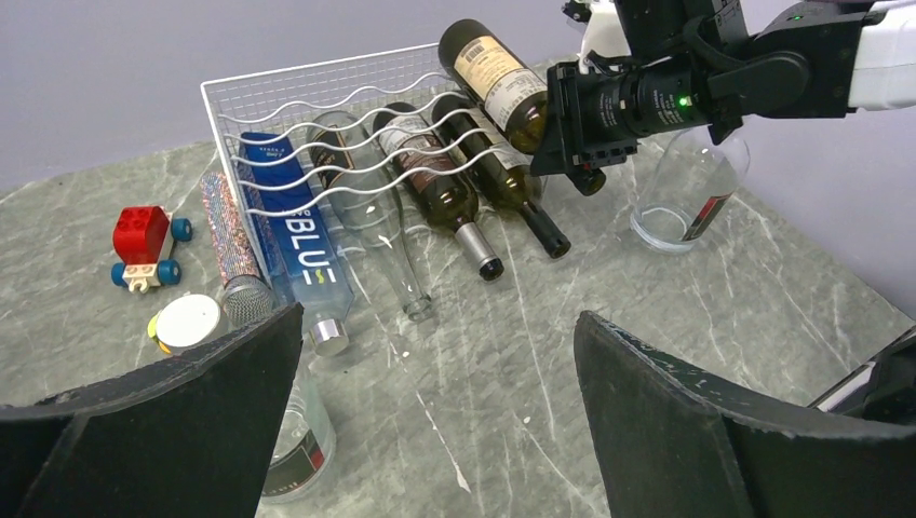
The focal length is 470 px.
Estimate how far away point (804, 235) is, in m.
0.667
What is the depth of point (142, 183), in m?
0.624
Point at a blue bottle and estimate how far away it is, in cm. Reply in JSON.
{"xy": [313, 275], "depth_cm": 46.2}
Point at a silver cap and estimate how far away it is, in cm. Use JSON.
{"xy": [328, 334], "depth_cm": 44.3}
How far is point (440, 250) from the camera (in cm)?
59.3
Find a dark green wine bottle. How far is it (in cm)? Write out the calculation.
Pixel: (500, 83)
Edges: (476, 103), (522, 62)
Span in the image = sqrt((522 - 476)**2 + (103 - 62)**2) = 62 px
Actual span ~ 6.9 cm
Depth = focal length * actual span / span in the image = 470 * 6.9 / 62 = 52.3 cm
